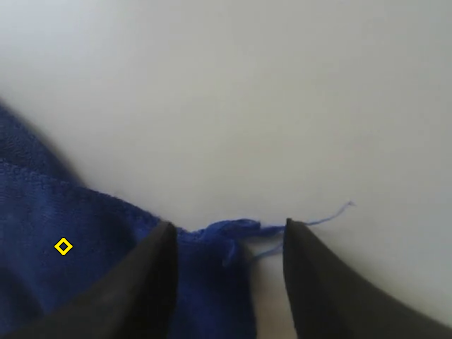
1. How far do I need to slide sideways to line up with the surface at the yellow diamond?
0.07 m to the left
